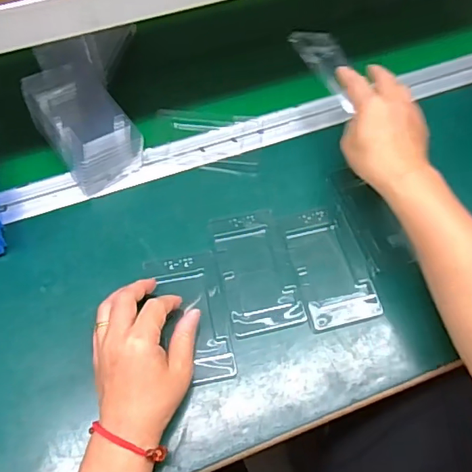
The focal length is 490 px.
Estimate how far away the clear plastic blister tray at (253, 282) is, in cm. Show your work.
Endpoints: (243, 214), (270, 332)
Physical size ≈ 12.3 cm
Size in pixels = √((270 − 243)² + (332 − 214)²) = 121 px
Depth = focal length × physical size / size in pixels = 490 × 12.3 / 121 = 49.8 cm
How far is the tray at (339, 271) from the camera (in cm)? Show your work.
Endpoints: (311, 210), (349, 325)
Physical size ≈ 12.4 cm
Size in pixels = √((349 − 311)² + (325 − 210)²) = 121 px
Depth = focal length × physical size / size in pixels = 490 × 12.4 / 121 = 50.2 cm
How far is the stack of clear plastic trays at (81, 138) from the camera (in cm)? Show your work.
Endpoints: (44, 70), (120, 176)
Physical size ≈ 14.5 cm
Size in pixels = √((120 − 44)² + (176 − 70)²) = 130 px
Depth = focal length × physical size / size in pixels = 490 × 14.5 / 130 = 54.7 cm
